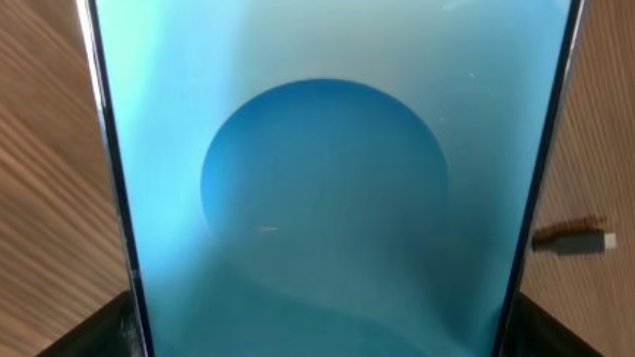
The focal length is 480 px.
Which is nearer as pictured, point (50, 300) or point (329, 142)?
point (329, 142)

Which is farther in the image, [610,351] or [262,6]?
[610,351]

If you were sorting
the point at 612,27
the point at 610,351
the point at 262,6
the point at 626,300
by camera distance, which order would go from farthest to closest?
the point at 610,351
the point at 626,300
the point at 612,27
the point at 262,6

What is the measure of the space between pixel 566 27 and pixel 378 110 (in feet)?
0.096

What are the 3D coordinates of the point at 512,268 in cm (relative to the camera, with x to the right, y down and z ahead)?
(3.4, 1.6, 8.3)

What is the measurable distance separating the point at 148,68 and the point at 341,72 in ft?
0.094

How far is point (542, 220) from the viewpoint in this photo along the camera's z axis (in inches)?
9.14

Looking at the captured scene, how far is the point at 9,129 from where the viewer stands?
177 millimetres

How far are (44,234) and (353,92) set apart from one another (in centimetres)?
19.2

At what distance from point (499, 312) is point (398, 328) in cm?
1.9

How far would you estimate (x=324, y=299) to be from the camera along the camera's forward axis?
0.087m

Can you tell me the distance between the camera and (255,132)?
7.5cm

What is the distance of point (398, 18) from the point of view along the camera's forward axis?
0.218ft

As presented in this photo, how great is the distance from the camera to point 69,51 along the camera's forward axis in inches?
6.28

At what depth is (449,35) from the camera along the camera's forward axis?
0.067 meters

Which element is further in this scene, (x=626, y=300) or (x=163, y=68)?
(x=626, y=300)

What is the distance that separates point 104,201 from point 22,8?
8.3cm

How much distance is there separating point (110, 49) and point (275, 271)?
0.045 meters

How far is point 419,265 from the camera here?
83 millimetres

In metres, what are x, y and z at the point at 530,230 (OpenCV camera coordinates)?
(0.037, 0.009, 0.081)

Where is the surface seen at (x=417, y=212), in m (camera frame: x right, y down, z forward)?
(0.017, 0.006, 0.079)

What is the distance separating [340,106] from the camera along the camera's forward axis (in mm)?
72

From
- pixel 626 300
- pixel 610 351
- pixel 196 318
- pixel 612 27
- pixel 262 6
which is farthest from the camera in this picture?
pixel 610 351
